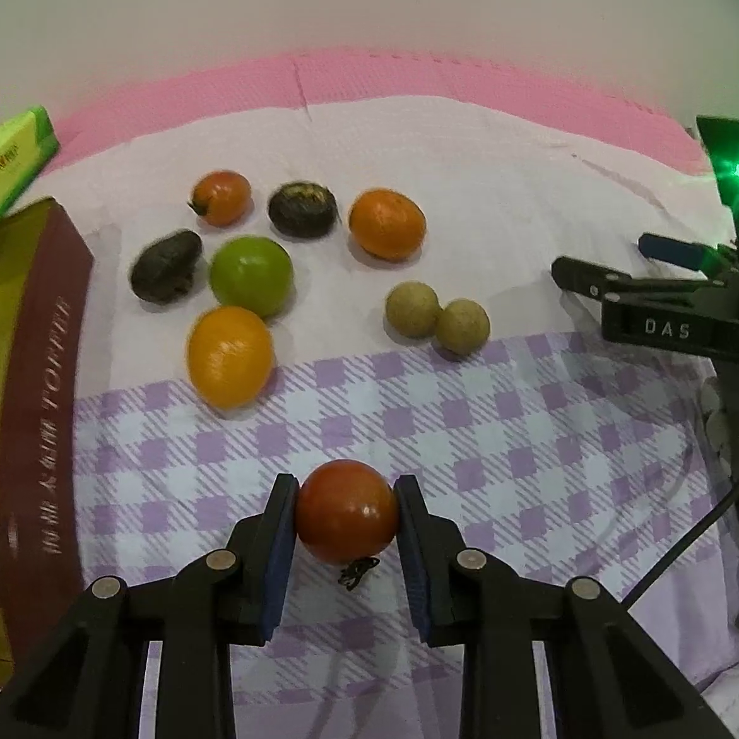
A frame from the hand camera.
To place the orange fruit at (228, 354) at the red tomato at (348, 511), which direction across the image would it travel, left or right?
right

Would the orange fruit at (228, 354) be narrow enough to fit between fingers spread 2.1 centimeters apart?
nope

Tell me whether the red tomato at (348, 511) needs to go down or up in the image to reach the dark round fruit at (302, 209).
up

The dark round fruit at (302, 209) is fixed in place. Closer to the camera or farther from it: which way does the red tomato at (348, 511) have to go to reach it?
farther

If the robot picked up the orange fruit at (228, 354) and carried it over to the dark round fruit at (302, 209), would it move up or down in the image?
up

